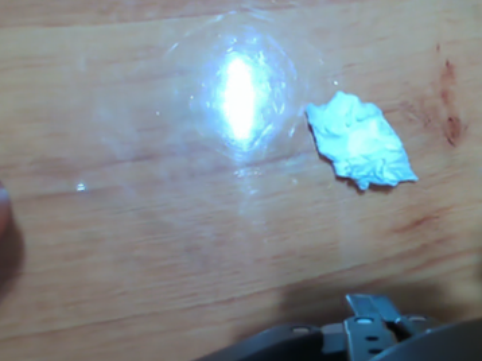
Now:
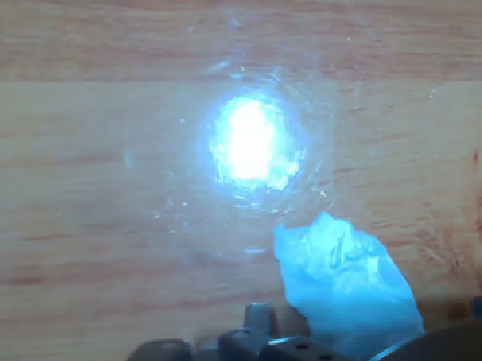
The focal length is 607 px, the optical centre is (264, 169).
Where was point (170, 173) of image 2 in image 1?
[230, 77]
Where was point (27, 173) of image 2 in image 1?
[133, 86]
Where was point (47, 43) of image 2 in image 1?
out of view
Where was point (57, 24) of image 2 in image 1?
out of view
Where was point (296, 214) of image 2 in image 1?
[319, 98]
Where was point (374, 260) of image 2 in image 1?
[374, 121]
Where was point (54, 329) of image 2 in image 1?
[164, 188]
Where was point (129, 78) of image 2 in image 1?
[195, 14]
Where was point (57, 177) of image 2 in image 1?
[153, 87]
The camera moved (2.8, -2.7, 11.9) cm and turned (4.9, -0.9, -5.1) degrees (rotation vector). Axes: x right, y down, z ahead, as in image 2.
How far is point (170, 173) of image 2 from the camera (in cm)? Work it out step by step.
In image 1: (230, 77)
Lens distortion: small
Corrected for the turn = (230, 77) rotated by (-4.9, 0.9, 5.1) degrees = (246, 127)
Parallax in x = 246 - 170 = 76 px
Pixels from centre = 246 - 264 = -18 px
Depth = (focal length * move right - pixels from centre * move ahead) / parallax = (607 * 2.8 - (-18) * 11.9) / 76 = (1699.6 - (-214.2)) / 76 = 1913.8 / 76 = 25.2 cm
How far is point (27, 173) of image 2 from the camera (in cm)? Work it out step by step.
In image 1: (133, 86)
Lens distortion: small
Corrected for the turn = (133, 86) rotated by (-4.9, 0.9, 5.1) degrees = (150, 128)
Parallax in x = 150 - 27 = 123 px
Pixels from centre = 150 - 264 = -114 px
Depth = (focal length * move right - pixels from centre * move ahead) / parallax = (607 * 2.8 - (-114) * 11.9) / 123 = (1699.6 - (-1356.6)) / 123 = 3056.2 / 123 = 24.8 cm
